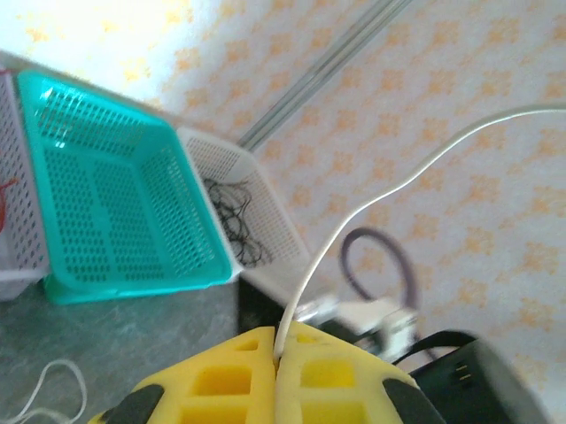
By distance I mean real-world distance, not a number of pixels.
Q: How much distance lies between the spot at pixel (429, 321) and the spot at pixel (337, 259), point to point? Reply in plain English.
A: Roughly 21.5 cm in a straight line.
Q: What's the extra depth of the spot at pixel (541, 27) beyond the spot at pixel (443, 408)? Reply in plain English.
A: About 42.3 cm further away.
Q: Which is farther away in this picture, the spot at pixel (337, 259) or the spot at pixel (449, 229)? Reply in plain English.
A: The spot at pixel (337, 259) is further.
Q: Depth check: is the spot at pixel (429, 321) in front of the spot at pixel (58, 211) from the camera's point of view?
A: no
Q: Where along the depth axis is the spot at pixel (163, 104), counting from the camera? Reply in plain English.
A: It's roughly 68.0 cm from the lens.
Q: How far is it from the spot at pixel (443, 408) over to the spot at pixel (163, 104)? Reply in plain English.
A: 67.4 cm or so.
